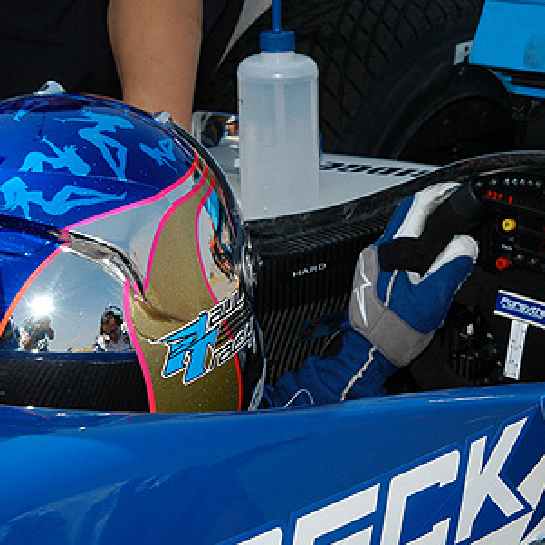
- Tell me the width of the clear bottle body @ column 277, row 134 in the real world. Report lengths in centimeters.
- Looks like 8 centimeters.
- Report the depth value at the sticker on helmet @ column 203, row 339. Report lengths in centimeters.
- Roughly 129 centimeters.
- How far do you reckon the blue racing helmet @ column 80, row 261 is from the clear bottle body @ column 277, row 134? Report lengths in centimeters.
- Close to 73 centimeters.
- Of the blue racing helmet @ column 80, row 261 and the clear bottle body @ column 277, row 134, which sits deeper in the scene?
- The clear bottle body is more distant.
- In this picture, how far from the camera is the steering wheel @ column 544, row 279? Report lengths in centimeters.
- The depth is 154 centimeters.
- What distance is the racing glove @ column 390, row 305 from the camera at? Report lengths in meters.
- Depth: 1.53 meters.
